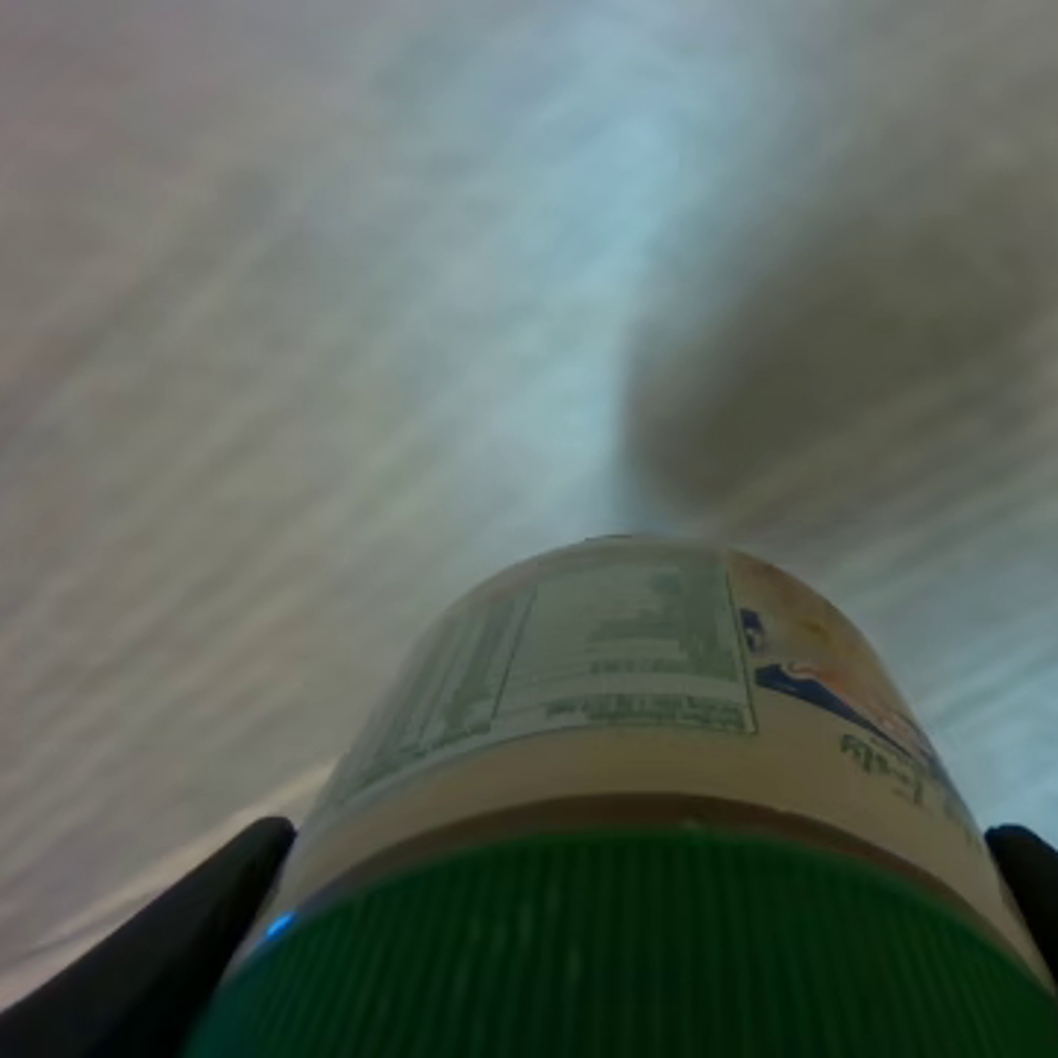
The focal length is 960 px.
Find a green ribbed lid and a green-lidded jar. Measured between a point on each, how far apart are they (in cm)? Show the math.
Green ribbed lid: pixel (598, 941), depth ≈ 5.9 cm
Green-lidded jar: pixel (642, 856), depth ≈ 6.4 cm
Offset across the image ≈ 0.4 cm
Depth offset = 6.4 − 5.9 = 0.5 cm
Total distance = √(offset across the image² + depth offset²) = √(0.4² + 0.5²) = 0.6 cm
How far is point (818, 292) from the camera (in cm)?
20.3
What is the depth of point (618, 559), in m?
0.11
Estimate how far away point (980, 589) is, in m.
0.22
